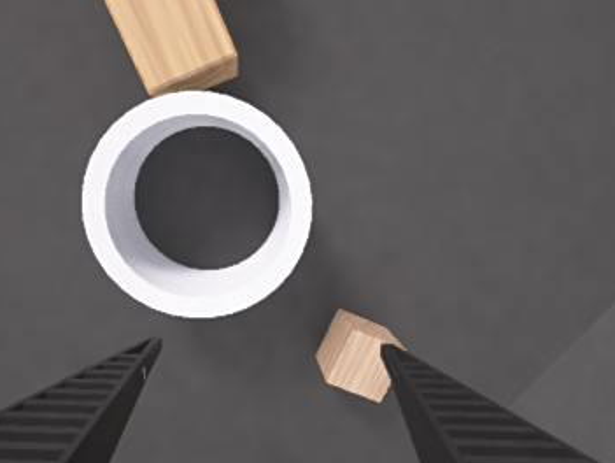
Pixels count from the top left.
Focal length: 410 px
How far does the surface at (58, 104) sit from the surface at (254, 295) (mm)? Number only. 135
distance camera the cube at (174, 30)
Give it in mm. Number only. 160
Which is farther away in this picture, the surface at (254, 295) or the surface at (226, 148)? surface at (226, 148)
